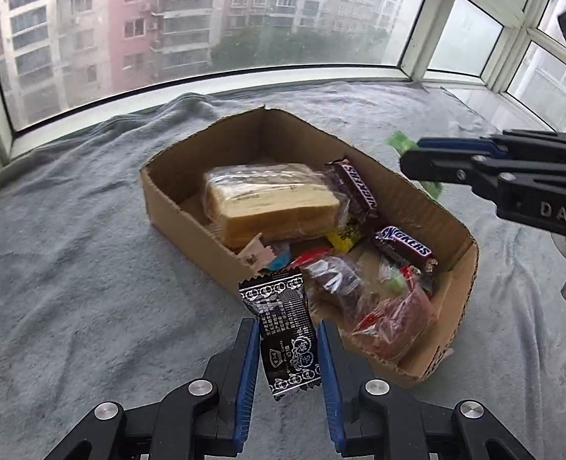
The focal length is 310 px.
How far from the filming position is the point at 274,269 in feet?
0.775

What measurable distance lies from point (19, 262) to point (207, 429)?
26.8 cm

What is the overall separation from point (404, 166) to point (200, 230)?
0.130 m

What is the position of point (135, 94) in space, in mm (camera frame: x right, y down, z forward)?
(-211, -197, 385)

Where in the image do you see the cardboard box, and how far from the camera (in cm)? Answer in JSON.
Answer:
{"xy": [188, 220], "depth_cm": 19.9}

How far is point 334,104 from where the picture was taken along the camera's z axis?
49.6 centimetres

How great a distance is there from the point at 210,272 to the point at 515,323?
1.043ft

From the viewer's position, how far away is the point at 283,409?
0.185 meters

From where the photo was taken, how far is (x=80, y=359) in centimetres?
17.7

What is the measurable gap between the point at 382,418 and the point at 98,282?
0.765 feet

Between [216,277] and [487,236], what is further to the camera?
[487,236]

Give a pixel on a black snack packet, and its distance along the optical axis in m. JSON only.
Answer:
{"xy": [287, 334], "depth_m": 0.119}

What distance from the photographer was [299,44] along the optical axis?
1.640 ft

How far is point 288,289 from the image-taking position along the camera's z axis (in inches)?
5.09

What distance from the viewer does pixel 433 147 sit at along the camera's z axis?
0.154m

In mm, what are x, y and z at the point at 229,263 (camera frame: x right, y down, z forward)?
(-34, 21, 195)

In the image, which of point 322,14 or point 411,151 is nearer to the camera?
point 411,151

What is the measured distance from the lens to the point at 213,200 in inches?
9.24

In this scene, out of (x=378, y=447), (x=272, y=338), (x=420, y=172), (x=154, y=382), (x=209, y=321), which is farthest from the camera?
(x=209, y=321)
